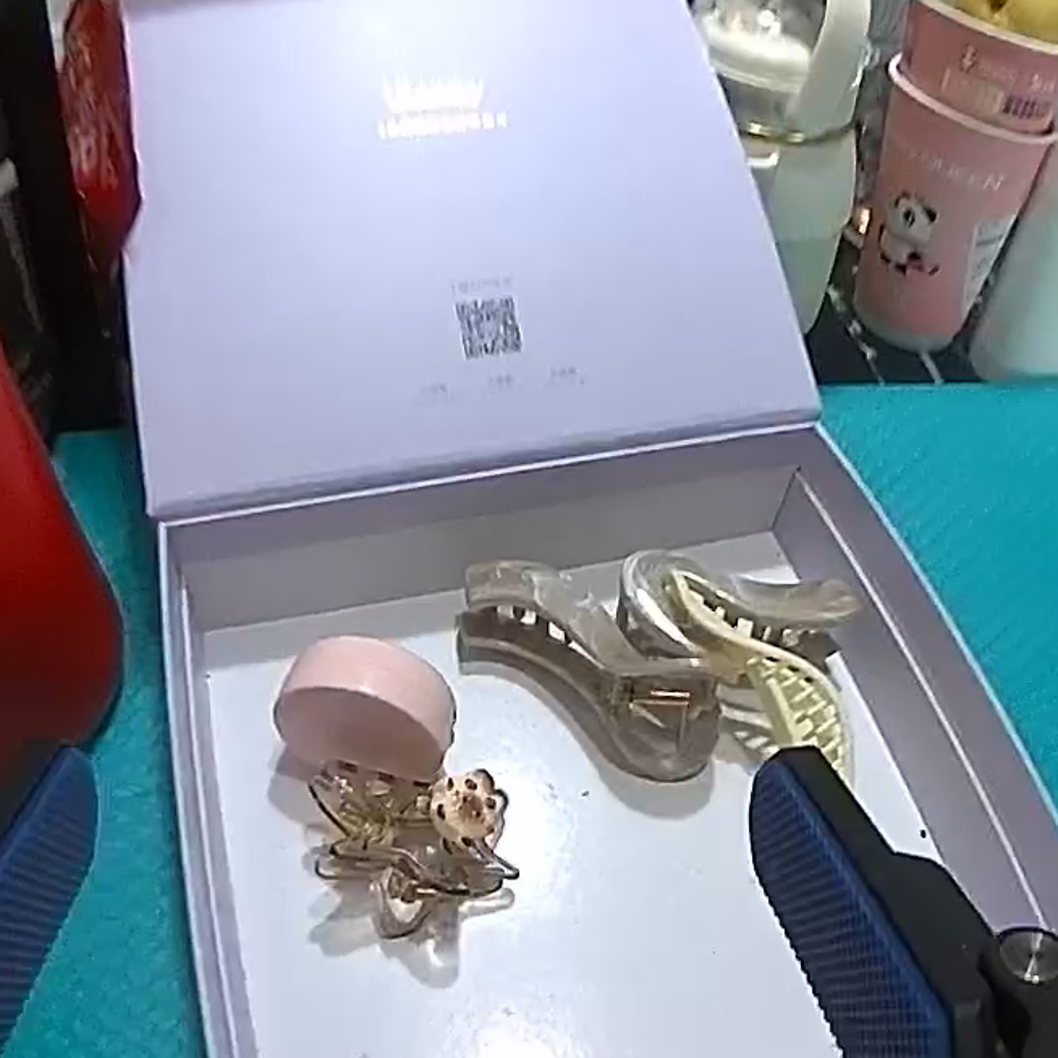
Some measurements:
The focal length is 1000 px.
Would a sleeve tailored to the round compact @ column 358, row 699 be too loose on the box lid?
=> no
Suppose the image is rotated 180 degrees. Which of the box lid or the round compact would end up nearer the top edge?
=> the round compact
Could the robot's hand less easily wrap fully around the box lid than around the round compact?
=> yes
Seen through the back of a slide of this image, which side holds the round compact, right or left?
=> right
